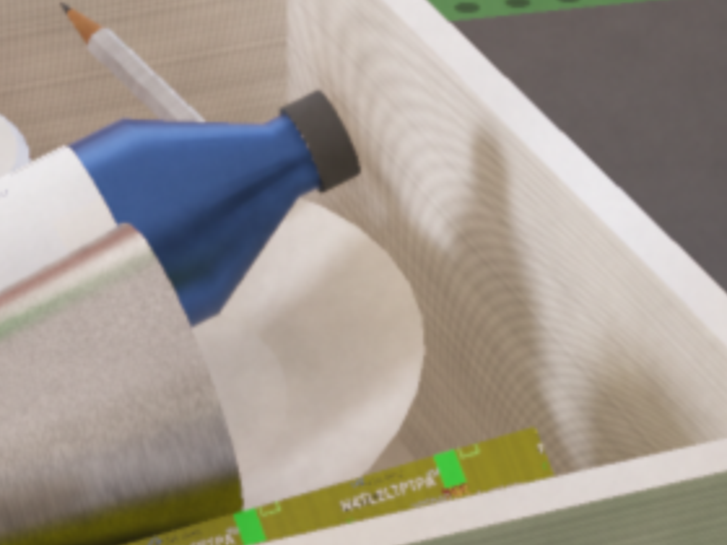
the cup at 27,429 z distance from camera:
77.8 centimetres
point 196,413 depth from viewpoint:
78.4 centimetres
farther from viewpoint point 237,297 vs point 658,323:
point 237,297
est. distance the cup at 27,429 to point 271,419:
17.9 centimetres
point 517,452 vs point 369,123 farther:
point 369,123
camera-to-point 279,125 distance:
92.0 centimetres
